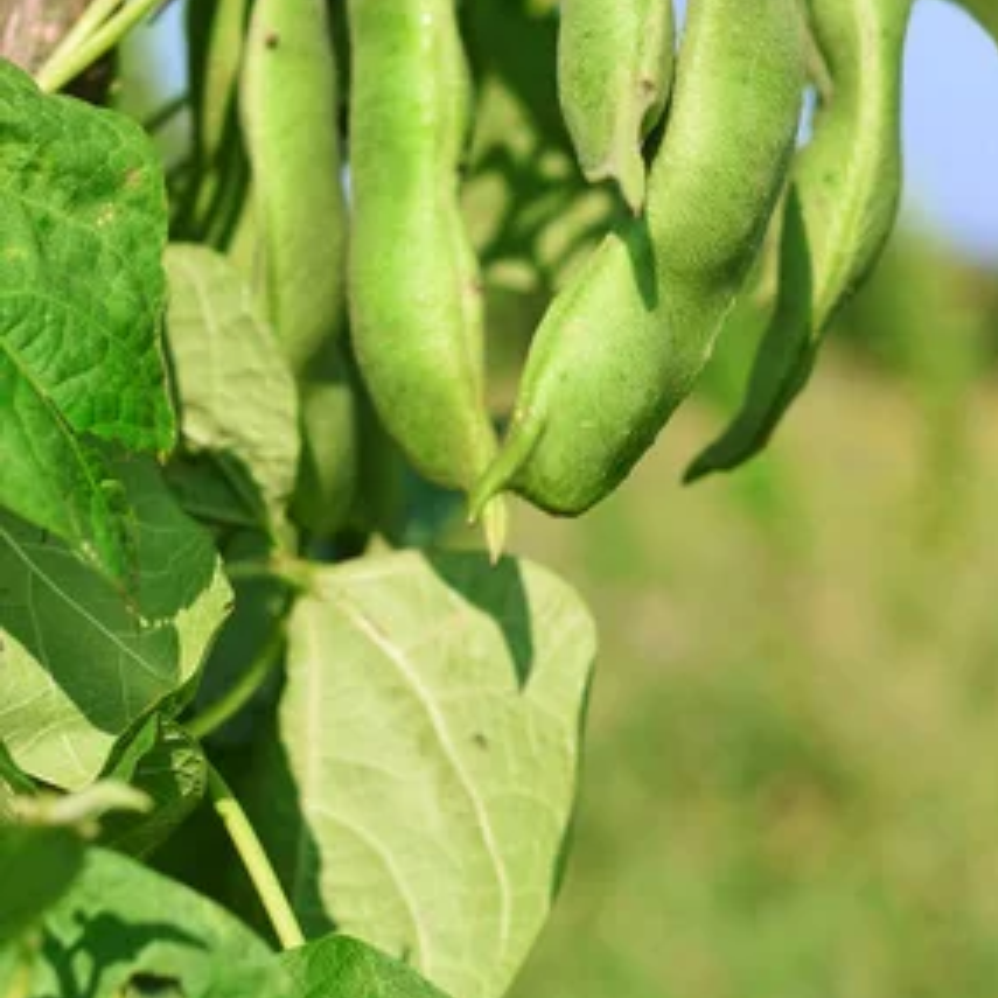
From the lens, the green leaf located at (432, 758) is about 490 millimeters away.
